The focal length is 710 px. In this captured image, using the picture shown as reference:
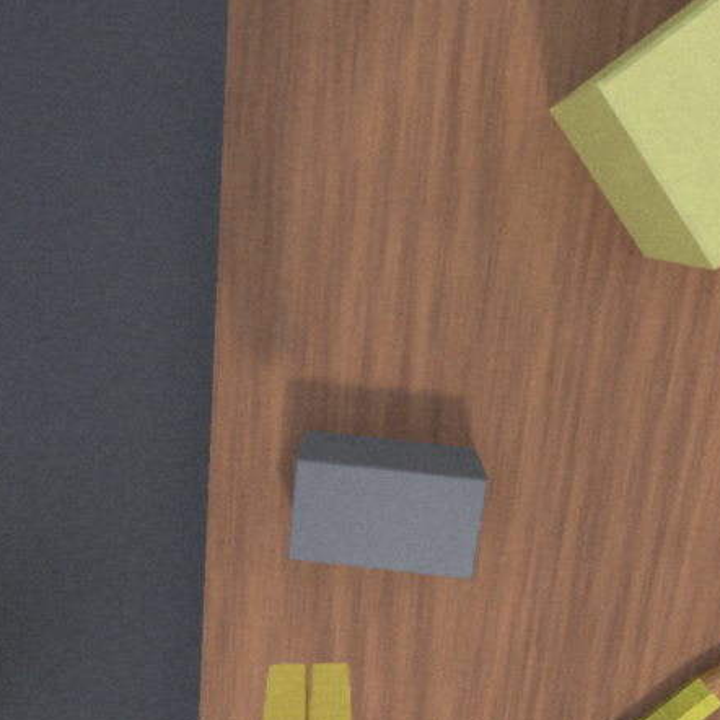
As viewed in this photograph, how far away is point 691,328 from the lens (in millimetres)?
191

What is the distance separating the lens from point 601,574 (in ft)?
0.679

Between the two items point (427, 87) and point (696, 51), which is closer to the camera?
point (696, 51)

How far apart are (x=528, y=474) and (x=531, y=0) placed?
122 millimetres

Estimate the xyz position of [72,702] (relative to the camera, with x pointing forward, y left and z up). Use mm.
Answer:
(1258, 524, -625)

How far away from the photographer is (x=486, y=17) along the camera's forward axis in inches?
6.92

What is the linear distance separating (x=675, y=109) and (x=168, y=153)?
1008 mm

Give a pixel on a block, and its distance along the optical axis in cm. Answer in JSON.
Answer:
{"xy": [386, 504], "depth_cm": 17.8}

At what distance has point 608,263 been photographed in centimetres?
18.8

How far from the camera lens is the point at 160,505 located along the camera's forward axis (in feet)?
3.846

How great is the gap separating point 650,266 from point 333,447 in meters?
0.096

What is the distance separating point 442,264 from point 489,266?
0.041 feet

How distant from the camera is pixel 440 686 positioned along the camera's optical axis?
216 mm

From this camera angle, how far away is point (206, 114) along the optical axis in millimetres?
1040

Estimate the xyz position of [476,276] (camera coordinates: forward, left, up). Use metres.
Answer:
(0.189, -0.031, 0.022)

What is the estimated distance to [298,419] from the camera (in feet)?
0.651
